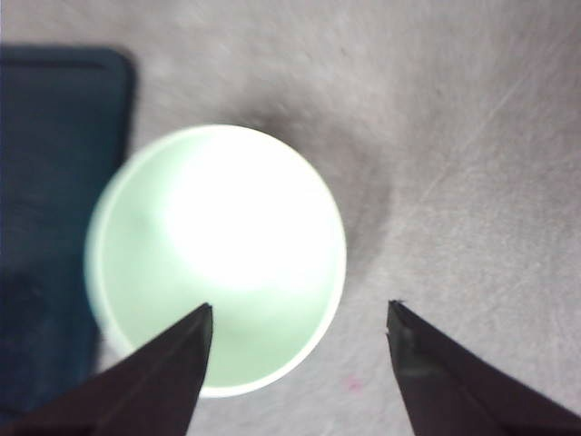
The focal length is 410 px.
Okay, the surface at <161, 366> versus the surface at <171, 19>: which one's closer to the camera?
the surface at <161, 366>
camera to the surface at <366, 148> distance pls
25.1cm
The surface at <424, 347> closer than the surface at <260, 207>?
yes
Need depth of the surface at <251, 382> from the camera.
20.1cm
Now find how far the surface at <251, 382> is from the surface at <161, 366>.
12.5cm
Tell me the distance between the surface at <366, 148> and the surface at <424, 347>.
17.3cm
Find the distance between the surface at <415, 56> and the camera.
24.9cm
